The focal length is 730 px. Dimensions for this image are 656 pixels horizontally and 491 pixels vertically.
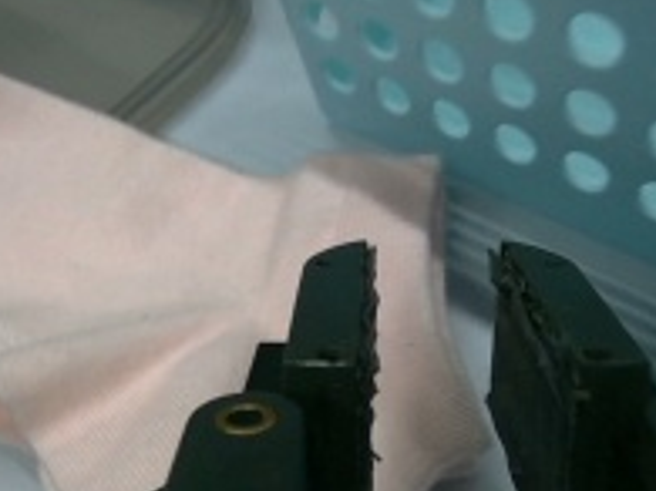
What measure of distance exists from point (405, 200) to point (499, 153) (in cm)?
2.2

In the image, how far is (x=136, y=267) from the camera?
0.16 meters

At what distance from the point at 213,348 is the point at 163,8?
13.8 cm

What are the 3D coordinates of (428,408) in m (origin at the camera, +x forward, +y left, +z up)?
(0.103, -0.014, -0.023)

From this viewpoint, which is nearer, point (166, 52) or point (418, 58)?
point (418, 58)

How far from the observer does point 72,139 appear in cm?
18.1

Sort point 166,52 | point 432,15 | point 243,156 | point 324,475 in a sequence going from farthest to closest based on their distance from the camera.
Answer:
point 166,52 → point 243,156 → point 432,15 → point 324,475

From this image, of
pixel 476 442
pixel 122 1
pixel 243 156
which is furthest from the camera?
pixel 122 1

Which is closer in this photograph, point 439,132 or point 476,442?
point 476,442

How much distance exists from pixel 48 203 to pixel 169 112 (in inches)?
1.72

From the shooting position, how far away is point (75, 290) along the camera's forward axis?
158 millimetres

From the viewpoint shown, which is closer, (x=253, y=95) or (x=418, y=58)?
(x=418, y=58)

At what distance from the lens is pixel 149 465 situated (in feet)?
0.37

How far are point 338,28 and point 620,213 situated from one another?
67mm

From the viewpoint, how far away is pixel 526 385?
86 mm

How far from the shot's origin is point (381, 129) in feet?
0.55

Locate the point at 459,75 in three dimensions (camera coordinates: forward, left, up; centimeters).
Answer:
(13.5, -2.4, 3.1)

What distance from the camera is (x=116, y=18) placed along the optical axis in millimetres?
232

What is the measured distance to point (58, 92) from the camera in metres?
0.22

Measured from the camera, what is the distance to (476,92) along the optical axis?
136 millimetres

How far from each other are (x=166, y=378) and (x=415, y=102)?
0.07 meters

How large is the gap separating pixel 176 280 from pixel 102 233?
0.085 ft

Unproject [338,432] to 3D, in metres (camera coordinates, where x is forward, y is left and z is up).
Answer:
(0.072, -0.001, -0.019)
